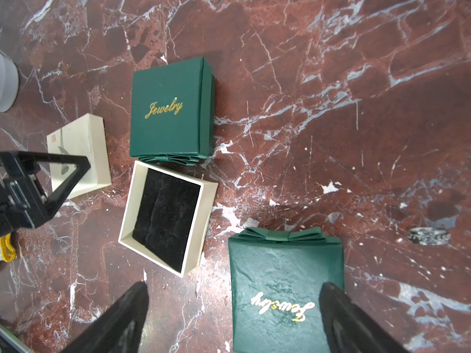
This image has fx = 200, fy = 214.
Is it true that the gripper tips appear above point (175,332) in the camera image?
yes

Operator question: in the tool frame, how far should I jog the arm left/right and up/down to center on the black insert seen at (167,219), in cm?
left by 6.7 cm; down by 4.1 cm

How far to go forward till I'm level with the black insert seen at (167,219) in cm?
10.2 cm

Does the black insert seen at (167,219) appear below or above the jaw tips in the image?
above

